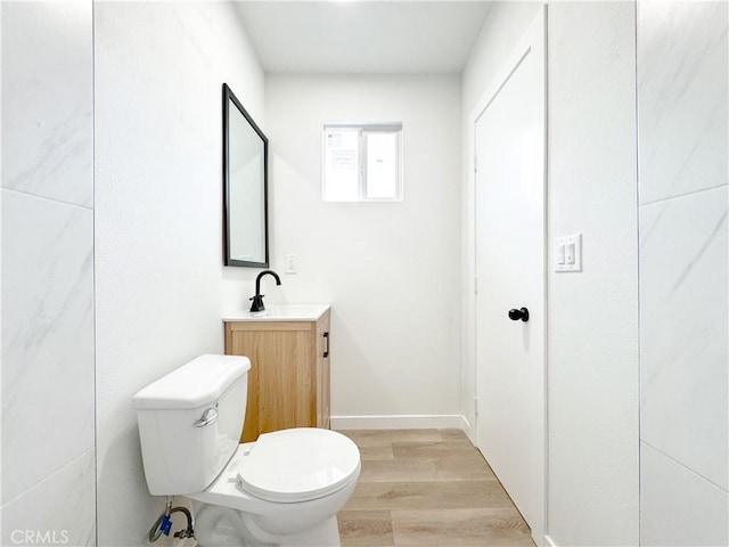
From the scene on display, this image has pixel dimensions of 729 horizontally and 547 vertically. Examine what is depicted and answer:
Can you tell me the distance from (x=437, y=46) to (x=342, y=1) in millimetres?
684

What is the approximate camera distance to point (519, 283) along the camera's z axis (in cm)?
158

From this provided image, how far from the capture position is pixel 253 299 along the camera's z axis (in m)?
2.04

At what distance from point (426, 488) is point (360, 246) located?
152cm

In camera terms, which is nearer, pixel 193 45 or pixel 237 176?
pixel 193 45

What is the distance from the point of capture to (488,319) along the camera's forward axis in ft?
6.57

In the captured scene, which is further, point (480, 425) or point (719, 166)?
point (480, 425)

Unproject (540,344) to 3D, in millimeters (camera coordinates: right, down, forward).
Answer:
(695, 281, 1383)

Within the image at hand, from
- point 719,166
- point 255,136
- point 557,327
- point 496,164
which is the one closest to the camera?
point 719,166

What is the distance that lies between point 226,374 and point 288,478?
38 cm

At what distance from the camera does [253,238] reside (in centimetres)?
217

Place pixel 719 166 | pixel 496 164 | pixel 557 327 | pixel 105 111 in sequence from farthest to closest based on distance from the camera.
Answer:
pixel 496 164 → pixel 557 327 → pixel 105 111 → pixel 719 166

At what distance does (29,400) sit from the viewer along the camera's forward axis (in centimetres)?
68

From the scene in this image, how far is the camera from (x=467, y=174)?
94.0 inches

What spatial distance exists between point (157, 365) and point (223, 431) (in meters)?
0.31

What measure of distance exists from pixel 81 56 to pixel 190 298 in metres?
0.85

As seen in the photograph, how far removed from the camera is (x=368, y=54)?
2301mm

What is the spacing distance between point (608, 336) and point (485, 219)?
3.75ft

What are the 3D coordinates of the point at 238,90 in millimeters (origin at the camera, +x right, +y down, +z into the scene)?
(-723, -1050, 2010)

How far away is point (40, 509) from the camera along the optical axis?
0.72 m

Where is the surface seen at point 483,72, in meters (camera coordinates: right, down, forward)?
(0.71, -1.19, 2.07)

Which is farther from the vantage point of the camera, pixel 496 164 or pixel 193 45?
pixel 496 164

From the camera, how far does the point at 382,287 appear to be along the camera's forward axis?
2.52 m
